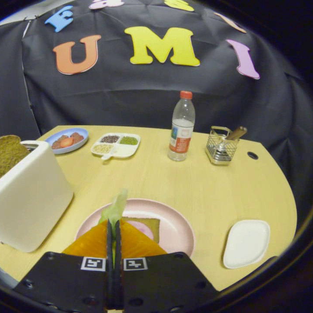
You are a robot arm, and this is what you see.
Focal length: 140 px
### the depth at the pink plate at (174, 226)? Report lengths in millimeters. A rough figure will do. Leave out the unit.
232

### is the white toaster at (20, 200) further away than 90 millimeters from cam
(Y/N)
Y

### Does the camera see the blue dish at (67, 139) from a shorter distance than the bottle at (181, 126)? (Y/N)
N

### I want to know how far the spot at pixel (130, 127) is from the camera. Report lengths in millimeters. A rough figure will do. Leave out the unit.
647

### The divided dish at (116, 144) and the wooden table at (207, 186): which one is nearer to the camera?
wooden table

